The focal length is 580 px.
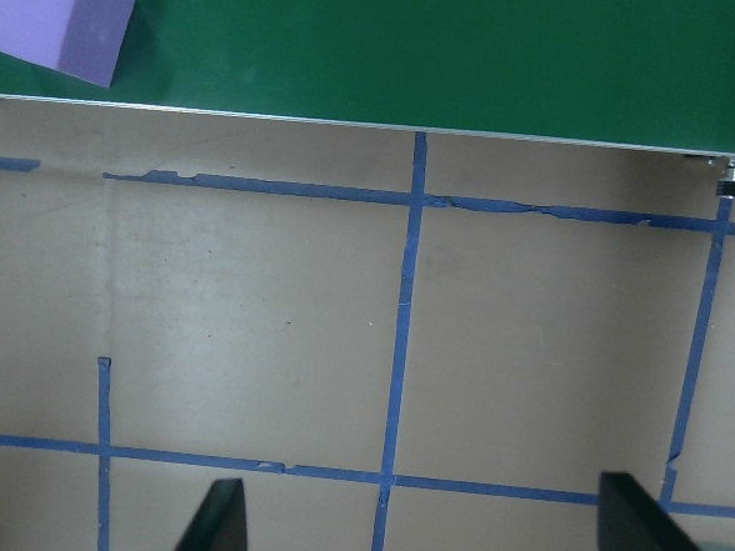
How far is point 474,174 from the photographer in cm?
45.2

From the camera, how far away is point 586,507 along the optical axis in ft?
1.623

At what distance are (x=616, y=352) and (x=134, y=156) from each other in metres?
0.421

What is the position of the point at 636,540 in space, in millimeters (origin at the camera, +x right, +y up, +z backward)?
(58, -57, -122)

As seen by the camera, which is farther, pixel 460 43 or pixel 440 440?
pixel 440 440

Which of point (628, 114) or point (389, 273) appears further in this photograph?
point (389, 273)

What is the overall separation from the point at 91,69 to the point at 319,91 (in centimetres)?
14.1

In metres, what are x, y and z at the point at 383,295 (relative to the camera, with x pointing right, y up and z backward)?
(0.013, -0.016, -0.472)

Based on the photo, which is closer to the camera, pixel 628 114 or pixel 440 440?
pixel 628 114

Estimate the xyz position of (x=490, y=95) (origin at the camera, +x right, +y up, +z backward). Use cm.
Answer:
(7.9, 11.6, -37.2)

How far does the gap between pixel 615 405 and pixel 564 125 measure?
24.5cm

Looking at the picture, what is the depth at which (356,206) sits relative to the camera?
1.512 ft

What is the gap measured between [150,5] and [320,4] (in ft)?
0.361

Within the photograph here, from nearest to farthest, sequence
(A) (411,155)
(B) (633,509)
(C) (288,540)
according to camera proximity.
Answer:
(B) (633,509)
(A) (411,155)
(C) (288,540)

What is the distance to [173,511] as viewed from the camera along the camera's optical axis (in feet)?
1.692

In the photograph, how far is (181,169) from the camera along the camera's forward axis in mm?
463

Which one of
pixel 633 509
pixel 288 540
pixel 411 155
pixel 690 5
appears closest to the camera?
pixel 633 509

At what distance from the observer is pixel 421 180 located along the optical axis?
0.455 meters

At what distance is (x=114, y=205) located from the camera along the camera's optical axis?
47.1cm

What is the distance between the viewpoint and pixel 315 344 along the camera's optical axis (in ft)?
1.581

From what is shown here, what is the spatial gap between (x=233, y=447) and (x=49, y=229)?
0.238 meters

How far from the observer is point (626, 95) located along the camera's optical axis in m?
0.368

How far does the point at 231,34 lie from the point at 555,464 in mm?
418
